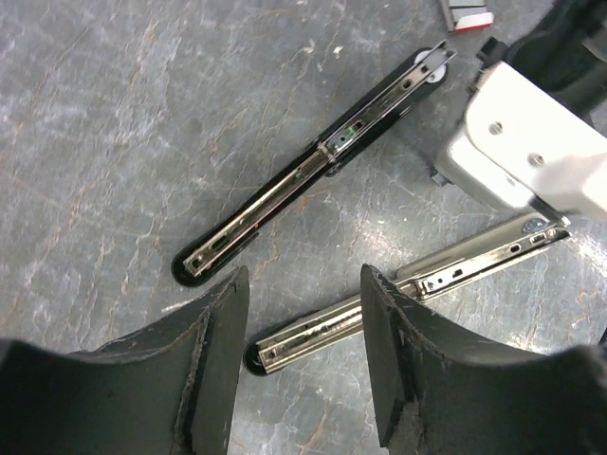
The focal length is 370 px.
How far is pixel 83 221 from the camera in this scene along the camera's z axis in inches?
10.72

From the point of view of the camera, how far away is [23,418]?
0.119 feet

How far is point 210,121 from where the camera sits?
0.294 meters

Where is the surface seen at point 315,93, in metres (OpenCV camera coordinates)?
(0.005, -0.113, 0.310)

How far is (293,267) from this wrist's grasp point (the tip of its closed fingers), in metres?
0.148

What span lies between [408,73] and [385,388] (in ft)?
0.860

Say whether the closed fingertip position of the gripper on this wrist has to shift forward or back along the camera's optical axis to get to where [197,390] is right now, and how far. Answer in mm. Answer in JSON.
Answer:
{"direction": "back", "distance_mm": 69}

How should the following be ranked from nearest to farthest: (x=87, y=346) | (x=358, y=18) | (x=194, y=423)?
(x=194, y=423)
(x=87, y=346)
(x=358, y=18)

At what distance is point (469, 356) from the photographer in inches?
2.42

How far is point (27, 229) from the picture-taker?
265 mm

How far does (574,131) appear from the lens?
0.143 meters

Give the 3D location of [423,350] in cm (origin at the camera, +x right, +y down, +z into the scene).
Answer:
(2.2, 2.3, 7.1)

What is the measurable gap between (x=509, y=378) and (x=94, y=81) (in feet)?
1.078

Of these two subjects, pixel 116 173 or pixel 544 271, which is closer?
pixel 116 173

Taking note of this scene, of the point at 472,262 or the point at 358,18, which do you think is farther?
the point at 358,18

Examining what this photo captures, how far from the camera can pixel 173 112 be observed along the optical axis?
28.9 centimetres

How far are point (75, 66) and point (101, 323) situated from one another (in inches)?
7.65

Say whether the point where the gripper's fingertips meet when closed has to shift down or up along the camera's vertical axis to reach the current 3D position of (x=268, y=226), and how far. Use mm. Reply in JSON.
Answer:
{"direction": "up", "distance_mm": 21}

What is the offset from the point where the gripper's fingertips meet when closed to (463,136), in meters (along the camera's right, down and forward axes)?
(0.067, -0.058, 0.006)

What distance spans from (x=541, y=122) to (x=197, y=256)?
0.703 ft

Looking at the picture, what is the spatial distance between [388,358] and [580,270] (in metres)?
0.336

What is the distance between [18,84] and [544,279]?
0.459 meters

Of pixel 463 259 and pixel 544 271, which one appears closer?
pixel 463 259

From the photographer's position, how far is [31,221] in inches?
10.49

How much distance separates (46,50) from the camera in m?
0.277

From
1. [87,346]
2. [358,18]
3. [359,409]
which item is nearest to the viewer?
[87,346]

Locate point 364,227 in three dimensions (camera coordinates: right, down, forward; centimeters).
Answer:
(4.6, 0.0, 30.9)
